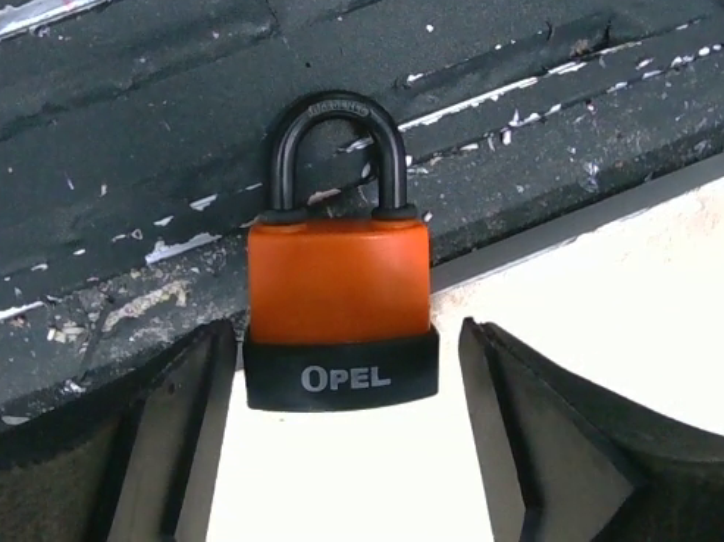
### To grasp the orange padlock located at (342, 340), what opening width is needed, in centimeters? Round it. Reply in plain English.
The span of the orange padlock located at (342, 340) from edge to edge is 4 centimeters.

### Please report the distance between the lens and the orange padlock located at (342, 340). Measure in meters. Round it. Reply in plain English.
The depth of the orange padlock located at (342, 340) is 0.14 meters.

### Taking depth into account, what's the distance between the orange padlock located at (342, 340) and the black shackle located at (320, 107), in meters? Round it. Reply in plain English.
As the crow flies, the orange padlock located at (342, 340) to the black shackle located at (320, 107) is 0.05 meters.

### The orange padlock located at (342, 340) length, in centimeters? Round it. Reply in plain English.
In real life, the orange padlock located at (342, 340) is about 7 centimeters long.

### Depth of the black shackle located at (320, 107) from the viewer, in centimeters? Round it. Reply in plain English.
The black shackle located at (320, 107) sits 15 centimeters from the camera.

